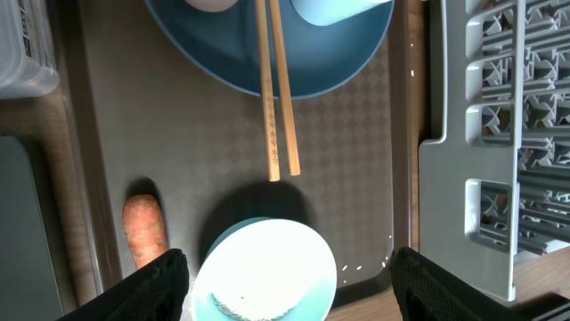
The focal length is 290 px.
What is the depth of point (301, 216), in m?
0.284
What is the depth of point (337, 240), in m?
0.301
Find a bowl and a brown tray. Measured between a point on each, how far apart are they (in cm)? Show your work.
Bowl: at (244, 233), depth ~ 22.6 cm
Brown tray: at (166, 127), depth ~ 23.3 cm
Offset across the image ~ 10.5 cm
Depth offset = 23.3 - 22.6 = 0.7 cm
Total distance = sqrt(offset across the image**2 + depth offset**2) = sqrt(10.5**2 + 0.7**2) = 10.5 cm
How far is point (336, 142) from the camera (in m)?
0.289
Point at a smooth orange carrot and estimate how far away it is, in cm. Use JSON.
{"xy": [143, 222], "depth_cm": 21.0}
